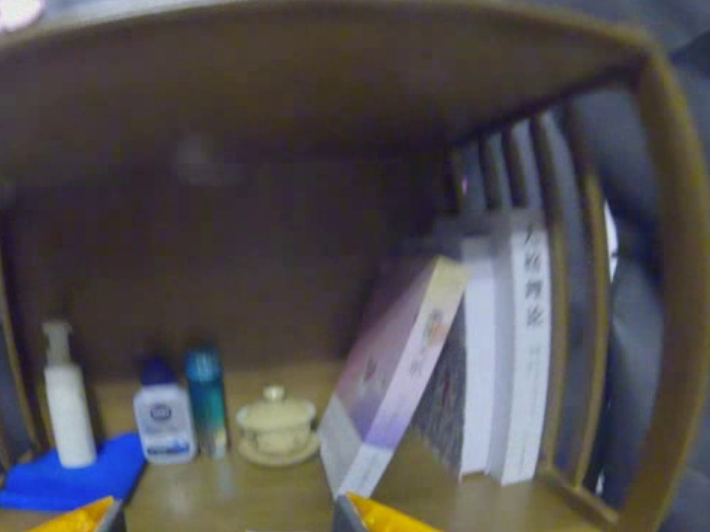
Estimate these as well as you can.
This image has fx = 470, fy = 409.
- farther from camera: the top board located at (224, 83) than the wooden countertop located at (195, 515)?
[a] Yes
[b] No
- b
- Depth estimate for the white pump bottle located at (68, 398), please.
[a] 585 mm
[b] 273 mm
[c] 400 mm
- c
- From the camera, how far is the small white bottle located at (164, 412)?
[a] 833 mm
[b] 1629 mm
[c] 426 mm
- c
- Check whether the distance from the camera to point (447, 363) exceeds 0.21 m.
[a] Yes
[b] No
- a
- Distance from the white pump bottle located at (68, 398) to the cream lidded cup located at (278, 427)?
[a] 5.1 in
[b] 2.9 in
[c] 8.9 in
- c
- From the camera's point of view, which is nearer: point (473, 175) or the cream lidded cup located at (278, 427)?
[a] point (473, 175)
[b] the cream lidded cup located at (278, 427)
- b
